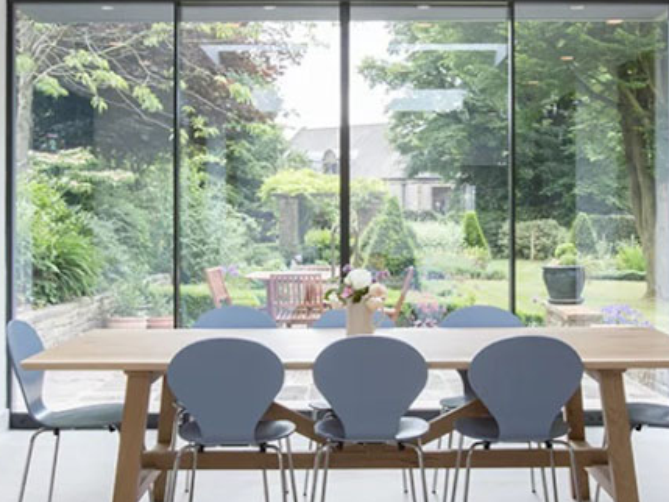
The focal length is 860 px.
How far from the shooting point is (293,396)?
5650mm

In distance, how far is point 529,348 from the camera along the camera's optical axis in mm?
3277

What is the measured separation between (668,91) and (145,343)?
12.2 ft

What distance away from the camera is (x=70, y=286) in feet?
18.8

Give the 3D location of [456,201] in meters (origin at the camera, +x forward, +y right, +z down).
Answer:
(5.61, 0.80, -0.32)

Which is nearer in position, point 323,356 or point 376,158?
point 323,356

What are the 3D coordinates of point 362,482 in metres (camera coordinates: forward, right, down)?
(4.49, 0.15, 1.19)

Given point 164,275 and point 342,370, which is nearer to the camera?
point 342,370

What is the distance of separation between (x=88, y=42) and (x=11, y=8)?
54 centimetres

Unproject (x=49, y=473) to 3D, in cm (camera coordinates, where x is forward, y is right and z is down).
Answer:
(474, -153, 119)

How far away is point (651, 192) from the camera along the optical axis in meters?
5.55

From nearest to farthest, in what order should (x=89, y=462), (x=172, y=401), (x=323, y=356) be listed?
(x=323, y=356) → (x=172, y=401) → (x=89, y=462)

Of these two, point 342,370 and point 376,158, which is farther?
point 376,158

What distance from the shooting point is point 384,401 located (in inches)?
132

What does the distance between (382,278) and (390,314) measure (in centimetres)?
24

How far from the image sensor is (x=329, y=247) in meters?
5.65

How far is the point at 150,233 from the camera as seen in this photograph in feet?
18.6

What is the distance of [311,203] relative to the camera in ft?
18.5

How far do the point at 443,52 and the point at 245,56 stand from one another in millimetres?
1300

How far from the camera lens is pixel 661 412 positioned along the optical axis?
381 cm

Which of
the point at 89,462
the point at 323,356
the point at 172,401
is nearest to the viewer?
the point at 323,356

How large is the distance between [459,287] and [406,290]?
349 mm

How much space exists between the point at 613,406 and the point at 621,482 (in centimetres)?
30
